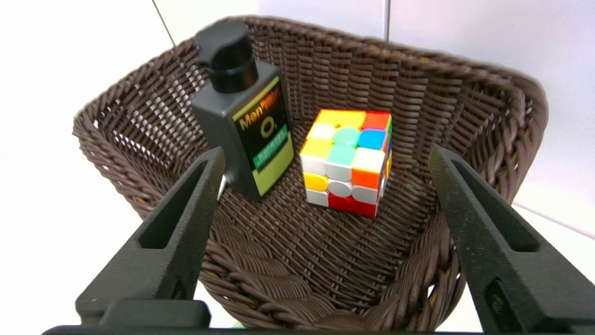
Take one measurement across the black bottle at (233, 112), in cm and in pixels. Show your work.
Actual span ≈ 6.9 cm
Edges: (196, 118), (286, 104)
Span in pixels = sqrt((286 - 196)^2 + (118 - 104)^2) = 91 px
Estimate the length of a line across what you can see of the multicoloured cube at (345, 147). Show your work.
Actual span ≈ 8.2 cm
Edges: (343, 210), (347, 110)
Span in pixels = sqrt((347 - 343)^2 + (210 - 110)^2) = 100 px
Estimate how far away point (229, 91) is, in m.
0.198
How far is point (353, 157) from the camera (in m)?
0.217
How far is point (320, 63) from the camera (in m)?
0.267
